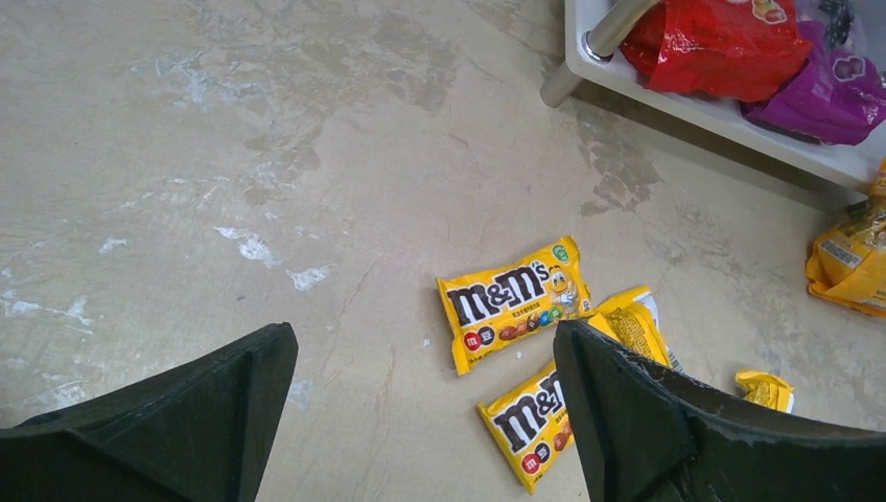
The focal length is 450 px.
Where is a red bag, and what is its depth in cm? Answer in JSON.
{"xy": [724, 47], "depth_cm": 32.4}
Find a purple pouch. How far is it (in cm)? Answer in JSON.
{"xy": [829, 104], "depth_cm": 38.1}
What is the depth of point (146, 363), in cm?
23.8
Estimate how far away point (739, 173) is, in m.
0.50
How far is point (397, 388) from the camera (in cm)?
28.4
